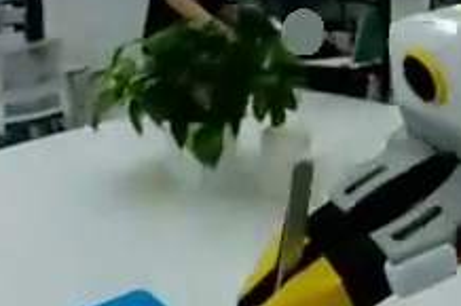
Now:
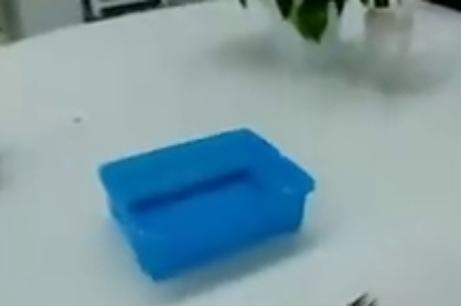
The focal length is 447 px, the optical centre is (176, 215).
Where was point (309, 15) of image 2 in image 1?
[205, 143]
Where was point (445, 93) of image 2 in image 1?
hidden
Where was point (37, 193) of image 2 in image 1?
out of view
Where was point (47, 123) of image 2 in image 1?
out of view
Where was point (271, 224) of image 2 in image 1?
out of view
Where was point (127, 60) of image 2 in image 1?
[25, 198]
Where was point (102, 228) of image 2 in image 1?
out of view
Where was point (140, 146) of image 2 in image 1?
out of view
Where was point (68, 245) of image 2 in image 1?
out of view
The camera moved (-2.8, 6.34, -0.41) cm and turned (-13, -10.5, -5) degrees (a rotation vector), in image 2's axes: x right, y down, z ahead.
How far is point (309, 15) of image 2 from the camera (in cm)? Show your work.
In image 1: (205, 143)
Lens distortion: too large to triangulate
Depth ≈ 66.3 cm
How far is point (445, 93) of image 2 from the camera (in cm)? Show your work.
In image 1: hidden, so can't triangulate
Depth ≈ 67.8 cm
